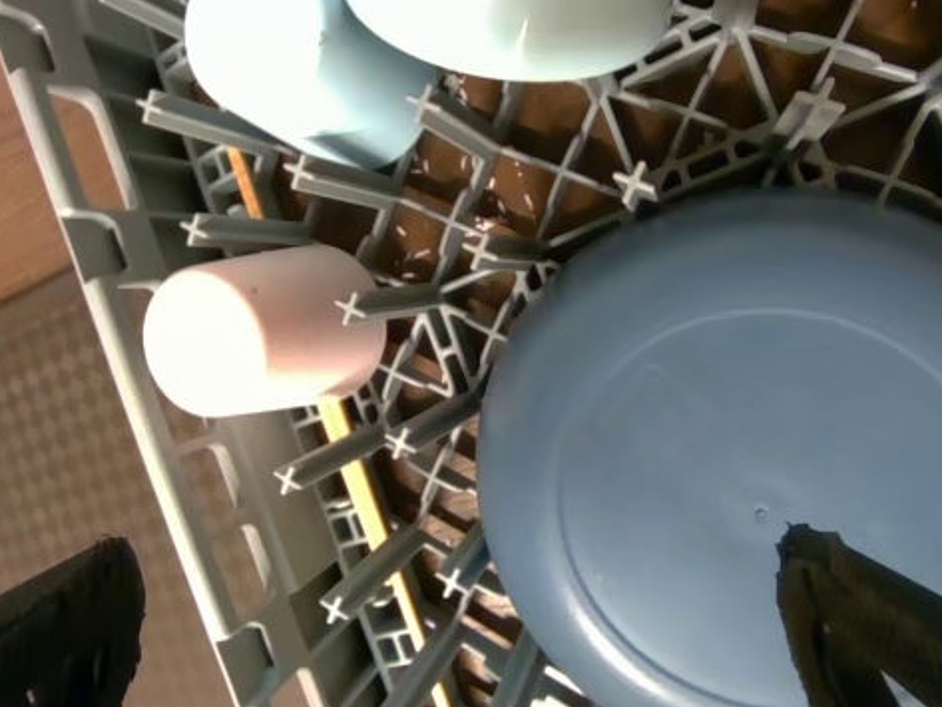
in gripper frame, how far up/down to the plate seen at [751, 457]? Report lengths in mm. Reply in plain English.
Move 31 millimetres down.

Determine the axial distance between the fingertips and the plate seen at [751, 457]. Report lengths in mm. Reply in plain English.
Still 82 millimetres.

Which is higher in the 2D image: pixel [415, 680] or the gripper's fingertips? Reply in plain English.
The gripper's fingertips are higher in the 2D image.

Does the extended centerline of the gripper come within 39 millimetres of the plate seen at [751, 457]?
Nope.

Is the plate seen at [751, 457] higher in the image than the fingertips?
Yep.

